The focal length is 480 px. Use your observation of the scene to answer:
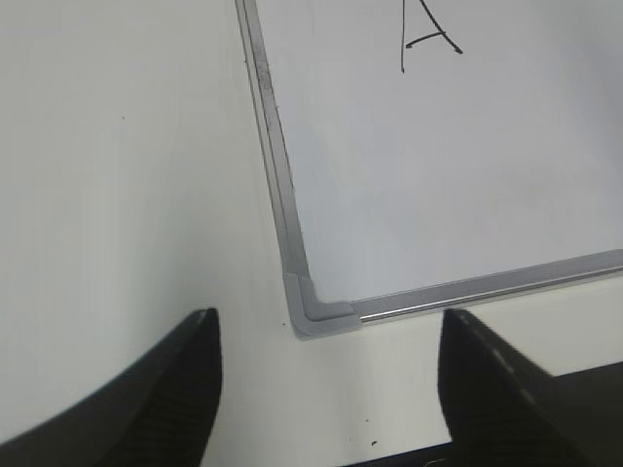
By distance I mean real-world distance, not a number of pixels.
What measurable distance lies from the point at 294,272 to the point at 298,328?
40mm

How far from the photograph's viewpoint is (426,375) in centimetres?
31.7

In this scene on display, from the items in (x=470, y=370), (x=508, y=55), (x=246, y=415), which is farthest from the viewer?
(x=508, y=55)

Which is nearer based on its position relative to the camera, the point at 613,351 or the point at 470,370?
the point at 470,370

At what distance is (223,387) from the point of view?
1.045ft

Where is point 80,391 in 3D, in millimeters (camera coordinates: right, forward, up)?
(-154, 321, -116)

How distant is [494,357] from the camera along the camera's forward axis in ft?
0.298

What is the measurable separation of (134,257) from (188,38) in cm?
20.6

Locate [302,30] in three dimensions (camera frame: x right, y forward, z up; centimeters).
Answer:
(-0.8, 42.7, 16.6)

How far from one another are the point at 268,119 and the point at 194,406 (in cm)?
31.8

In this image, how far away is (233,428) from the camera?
1.012 feet

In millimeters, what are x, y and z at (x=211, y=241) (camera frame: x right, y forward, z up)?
(-75, 358, -18)

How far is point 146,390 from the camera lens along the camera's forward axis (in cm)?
8.1

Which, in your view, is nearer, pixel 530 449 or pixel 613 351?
pixel 530 449

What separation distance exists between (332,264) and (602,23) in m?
0.316

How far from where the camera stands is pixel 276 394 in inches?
12.42

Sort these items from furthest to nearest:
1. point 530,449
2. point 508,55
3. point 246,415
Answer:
point 508,55 > point 246,415 > point 530,449

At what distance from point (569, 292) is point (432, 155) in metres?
0.137

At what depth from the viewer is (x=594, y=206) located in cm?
35.2

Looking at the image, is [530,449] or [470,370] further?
[470,370]

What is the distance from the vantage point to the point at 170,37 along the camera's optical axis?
1.422ft

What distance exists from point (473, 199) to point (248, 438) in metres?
0.228

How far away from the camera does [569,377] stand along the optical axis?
313mm
